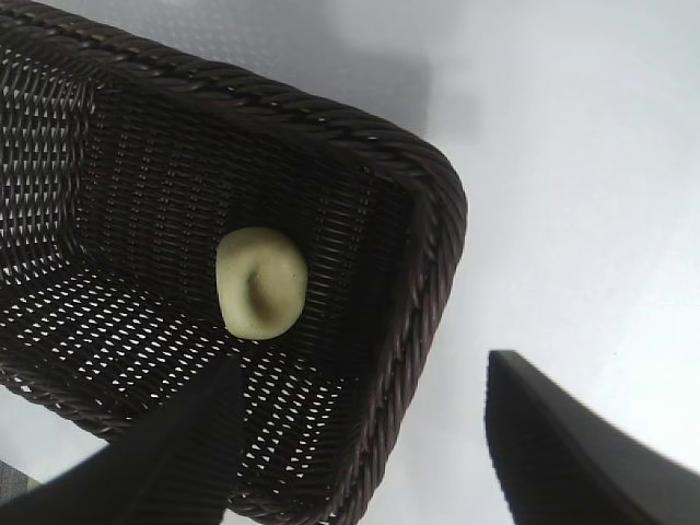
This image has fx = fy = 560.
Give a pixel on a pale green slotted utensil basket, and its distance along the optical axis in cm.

The camera can't see the pale green slotted utensil basket from here.

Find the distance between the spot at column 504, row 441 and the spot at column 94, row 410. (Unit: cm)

23.3 centimeters

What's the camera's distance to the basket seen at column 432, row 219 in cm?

20.2 centimeters

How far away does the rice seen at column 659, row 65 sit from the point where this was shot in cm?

I don't see the rice anywhere in the frame.

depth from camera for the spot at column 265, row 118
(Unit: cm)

22.1 centimeters

